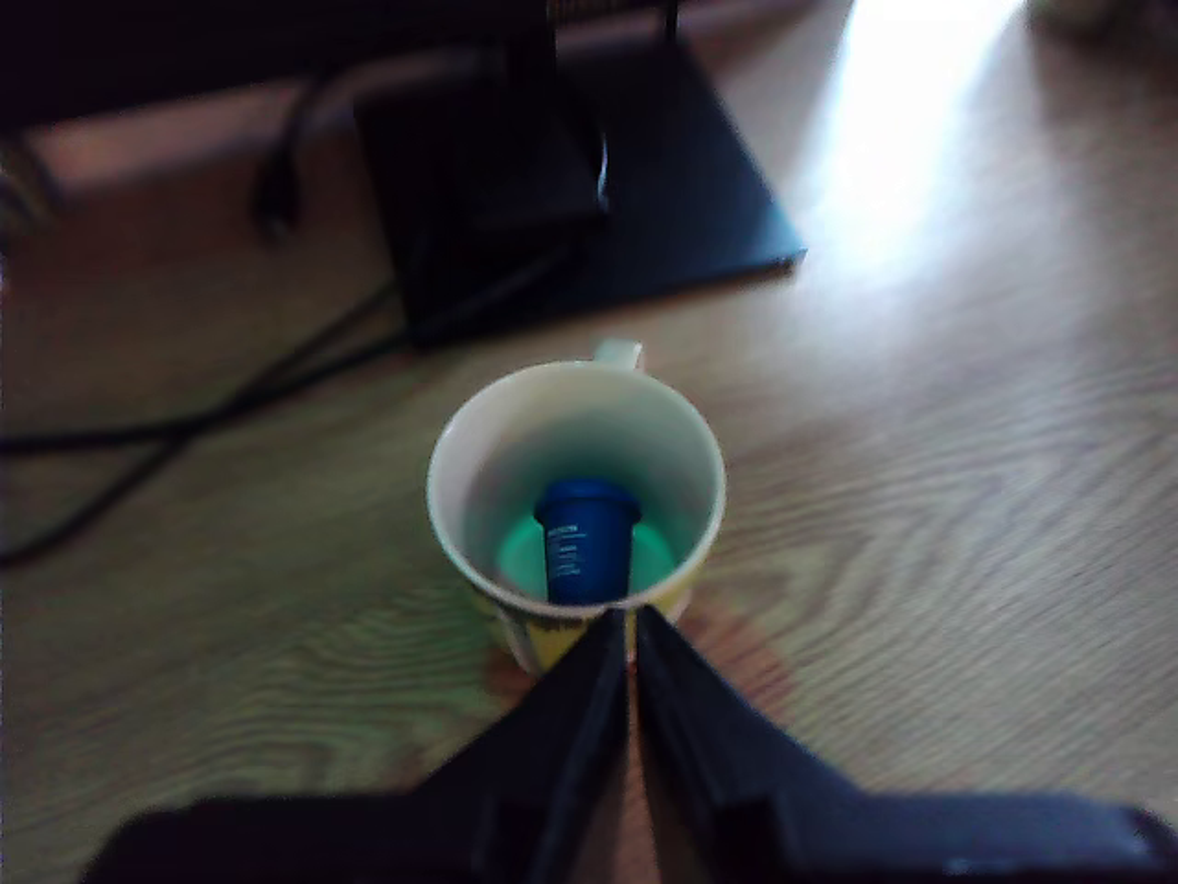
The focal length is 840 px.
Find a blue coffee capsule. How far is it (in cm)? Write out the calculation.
Position in the image: (586, 516)
Edges: (545, 542), (630, 542)
Size in the image = 630 - 545 = 85 px
Real size ~ 2.7 cm
Depth = focal length * real size / size in the image = 840 * 2.7 / 85 = 26.7 cm
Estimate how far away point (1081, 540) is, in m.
0.299
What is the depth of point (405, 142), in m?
0.407
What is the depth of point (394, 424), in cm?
33.5
